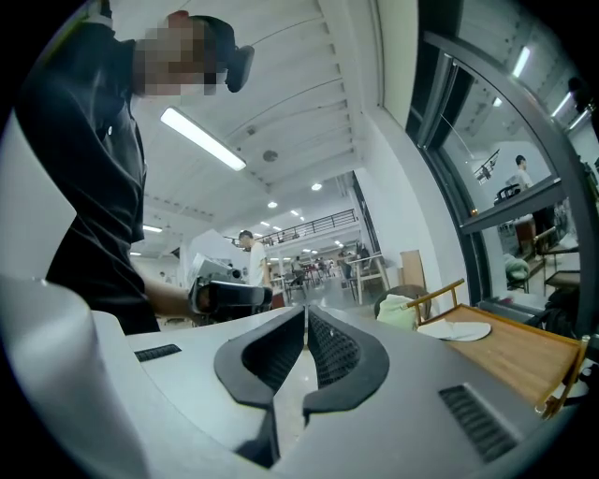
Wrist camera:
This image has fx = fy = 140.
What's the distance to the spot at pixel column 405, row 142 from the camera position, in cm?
Close to 101.0 centimeters.
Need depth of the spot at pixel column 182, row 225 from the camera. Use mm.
It's 2958 millimeters away.
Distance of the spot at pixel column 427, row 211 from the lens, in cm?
The depth is 89.9 centimeters.
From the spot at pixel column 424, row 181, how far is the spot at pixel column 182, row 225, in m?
Roughly 4.614 meters.
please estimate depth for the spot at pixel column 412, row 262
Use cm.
Looks like 135.4 centimeters.
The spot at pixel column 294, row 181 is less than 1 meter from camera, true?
Nope.
